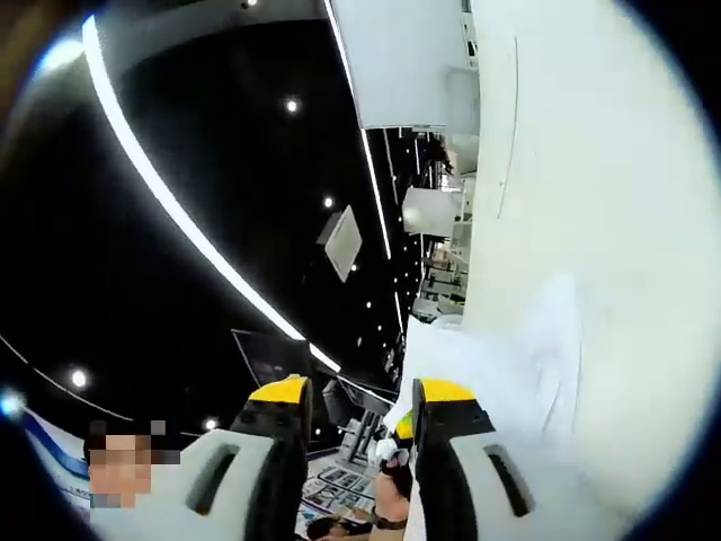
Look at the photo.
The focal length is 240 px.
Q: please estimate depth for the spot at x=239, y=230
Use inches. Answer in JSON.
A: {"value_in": 93}
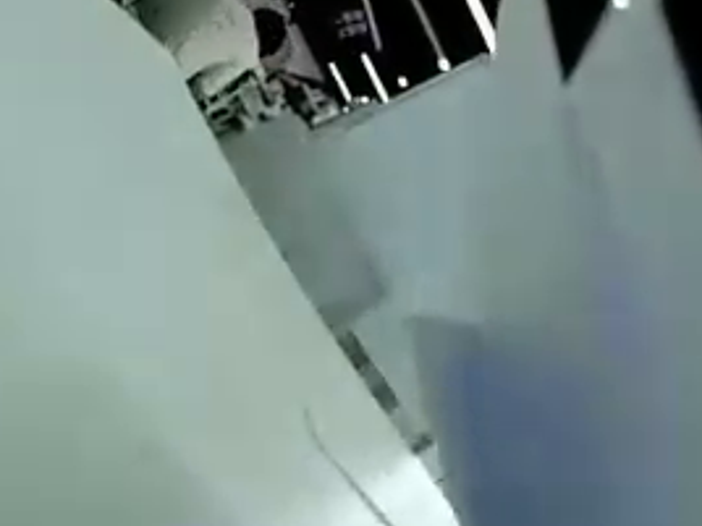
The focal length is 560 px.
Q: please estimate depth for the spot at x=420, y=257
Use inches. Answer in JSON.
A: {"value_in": 53}
